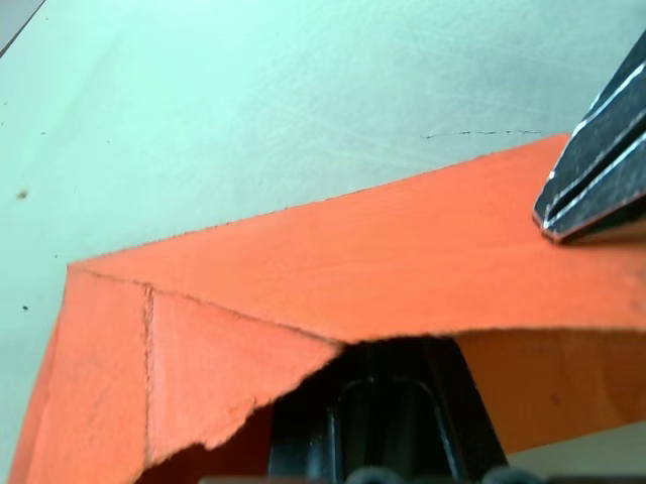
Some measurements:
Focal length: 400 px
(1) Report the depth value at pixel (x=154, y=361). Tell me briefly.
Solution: 68 mm from the camera.
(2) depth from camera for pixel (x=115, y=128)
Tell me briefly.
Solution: Around 161 mm.
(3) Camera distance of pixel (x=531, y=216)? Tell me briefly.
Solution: I'd estimate 74 mm.
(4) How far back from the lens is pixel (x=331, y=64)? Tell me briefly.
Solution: Its depth is about 154 mm.
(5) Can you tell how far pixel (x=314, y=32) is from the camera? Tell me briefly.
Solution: Roughly 165 mm.
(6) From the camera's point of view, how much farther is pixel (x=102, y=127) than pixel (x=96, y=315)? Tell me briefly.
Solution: 78 mm.
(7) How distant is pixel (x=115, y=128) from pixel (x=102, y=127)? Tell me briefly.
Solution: roughly 7 mm
